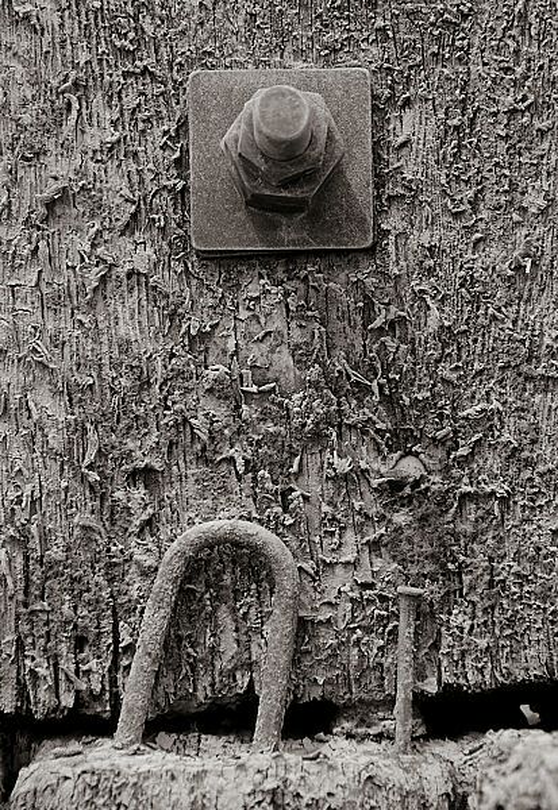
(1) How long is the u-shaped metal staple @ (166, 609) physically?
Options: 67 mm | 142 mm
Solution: 67 mm
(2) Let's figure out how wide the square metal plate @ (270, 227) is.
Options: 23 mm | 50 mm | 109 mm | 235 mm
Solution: 50 mm
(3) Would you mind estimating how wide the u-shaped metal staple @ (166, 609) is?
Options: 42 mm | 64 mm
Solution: 42 mm
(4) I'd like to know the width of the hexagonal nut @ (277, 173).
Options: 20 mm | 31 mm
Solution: 31 mm
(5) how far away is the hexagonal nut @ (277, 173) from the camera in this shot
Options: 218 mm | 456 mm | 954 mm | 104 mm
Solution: 456 mm
